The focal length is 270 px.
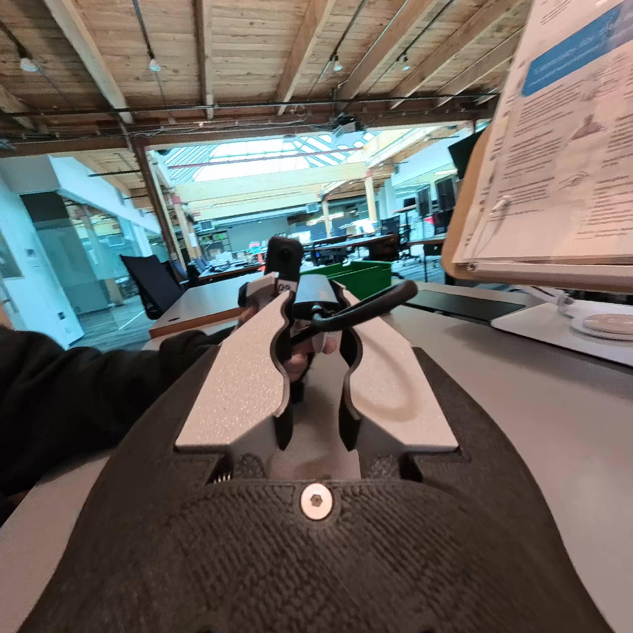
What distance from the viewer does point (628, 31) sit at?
0.260m

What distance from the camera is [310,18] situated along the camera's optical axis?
311.8 centimetres

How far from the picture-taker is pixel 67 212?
4382 millimetres

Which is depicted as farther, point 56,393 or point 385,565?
point 56,393

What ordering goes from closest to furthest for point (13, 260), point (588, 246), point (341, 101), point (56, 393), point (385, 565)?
1. point (385, 565)
2. point (588, 246)
3. point (56, 393)
4. point (13, 260)
5. point (341, 101)

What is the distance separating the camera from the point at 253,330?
0.101 meters

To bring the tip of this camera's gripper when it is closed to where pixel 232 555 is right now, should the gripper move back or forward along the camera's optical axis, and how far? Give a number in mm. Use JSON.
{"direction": "back", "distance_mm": 110}

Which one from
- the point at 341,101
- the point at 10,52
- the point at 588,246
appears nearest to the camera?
the point at 588,246

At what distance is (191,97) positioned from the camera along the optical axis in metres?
4.245

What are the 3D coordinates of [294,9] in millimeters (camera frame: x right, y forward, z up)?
(-251, 3088, 3567)

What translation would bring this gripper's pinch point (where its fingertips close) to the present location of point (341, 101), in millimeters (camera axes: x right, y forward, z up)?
(441, 4487, 3738)

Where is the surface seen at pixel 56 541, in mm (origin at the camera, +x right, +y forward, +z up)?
(-194, 198, -168)

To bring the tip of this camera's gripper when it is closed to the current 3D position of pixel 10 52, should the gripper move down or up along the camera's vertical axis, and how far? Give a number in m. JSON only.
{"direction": "up", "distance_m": 2.830}

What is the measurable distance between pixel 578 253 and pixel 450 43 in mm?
6008

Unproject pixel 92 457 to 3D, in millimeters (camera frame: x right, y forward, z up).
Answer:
(-238, 283, -150)

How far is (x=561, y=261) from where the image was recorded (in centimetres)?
26.4

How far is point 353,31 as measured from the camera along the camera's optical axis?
11.789ft

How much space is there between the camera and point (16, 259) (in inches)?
143.20

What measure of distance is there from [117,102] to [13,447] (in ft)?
17.022

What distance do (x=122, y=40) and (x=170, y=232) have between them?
2.455m

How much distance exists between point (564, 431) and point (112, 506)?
284 mm

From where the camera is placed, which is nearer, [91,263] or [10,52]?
[10,52]

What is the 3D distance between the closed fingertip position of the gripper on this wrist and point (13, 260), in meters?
5.375

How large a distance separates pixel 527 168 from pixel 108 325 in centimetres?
618.2

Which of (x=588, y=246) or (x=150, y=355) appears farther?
(x=150, y=355)

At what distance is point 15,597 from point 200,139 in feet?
18.885

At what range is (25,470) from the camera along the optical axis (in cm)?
26.3
